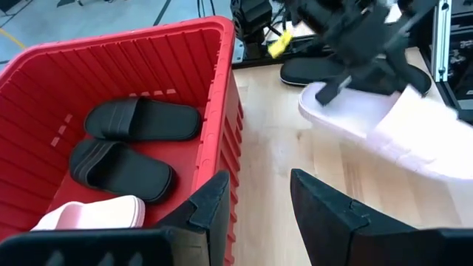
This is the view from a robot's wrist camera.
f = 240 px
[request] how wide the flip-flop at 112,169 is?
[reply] approximately 9.8 centimeters
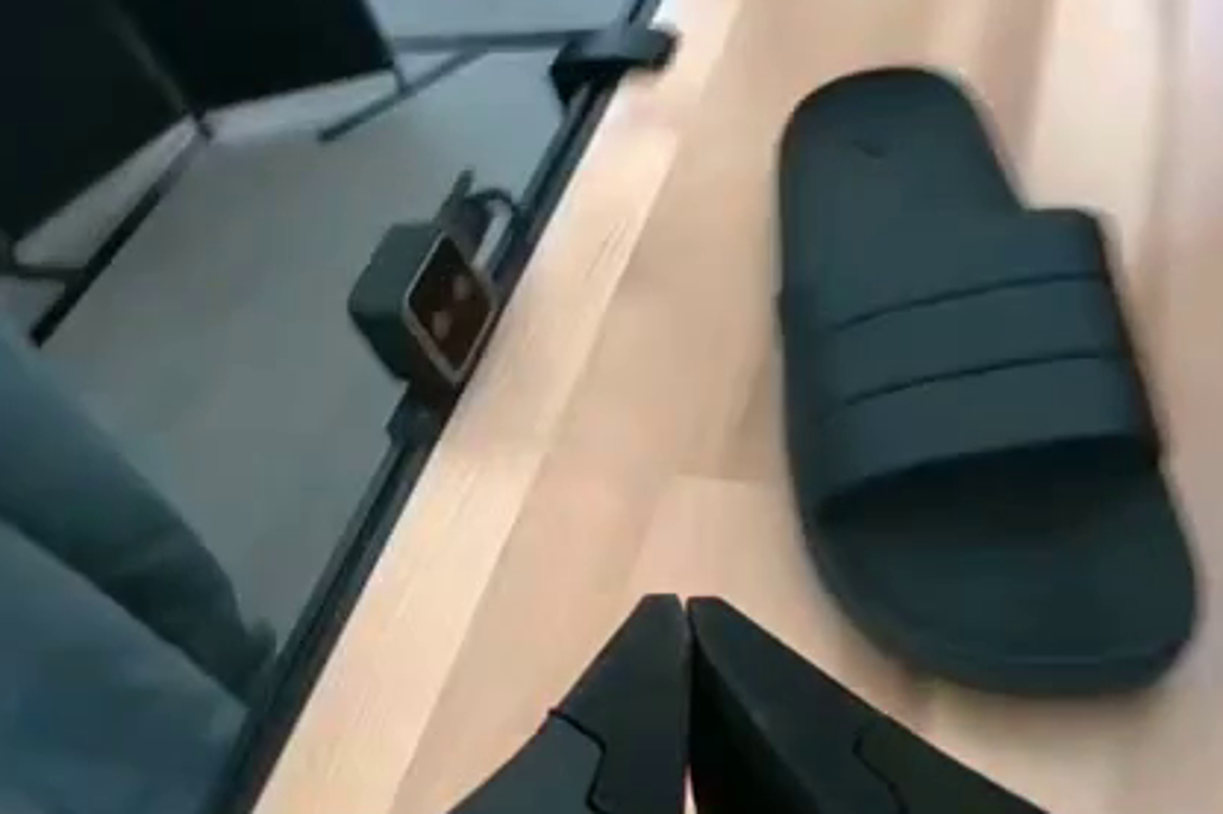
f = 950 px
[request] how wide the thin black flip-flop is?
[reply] approximately 9.1 centimeters
